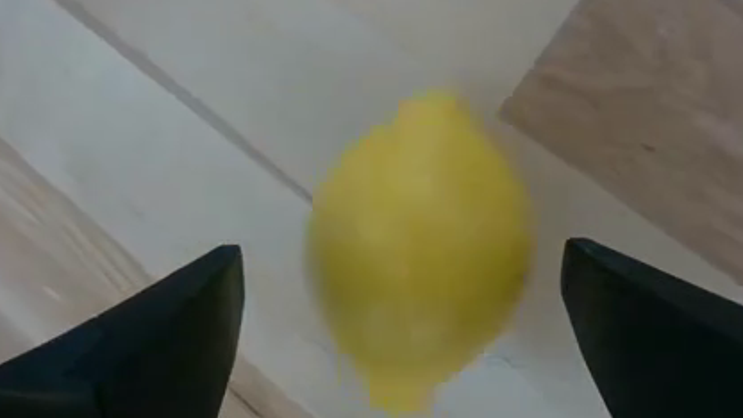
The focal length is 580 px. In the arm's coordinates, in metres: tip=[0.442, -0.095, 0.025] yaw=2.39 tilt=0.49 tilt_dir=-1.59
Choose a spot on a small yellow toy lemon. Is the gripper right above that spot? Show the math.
Small yellow toy lemon: pixel (422, 249)
Going straight down, the gripper lands at: (400, 267)
Gap right in the picture ≈ 0.004 m
Gap up in the picture ≈ 0.003 m
Picture right, in the arm's axes = (cos(yaw), sin(yaw)) = (cos(2.39), sin(2.39)) = (-0.731, 0.683)
Picture up, in the arm's axes = (-sin(yaw), cos(yaw)) = (-0.683, -0.731)
Move = gap right · picture right + gap up · picture up = 0.004 · (-0.731, 0.683) + 0.003 · (-0.683, -0.731) = (-0.005, 0.001) m
New position = tip + move = (0.442, -0.095) + (-0.005, 0.001) = (0.437, -0.094) m
Distance to move = √((-0.005)² + 0.001²) = 0.005 m
Lined up (within 0.02 m)? 0.005 < 0.02, so yes
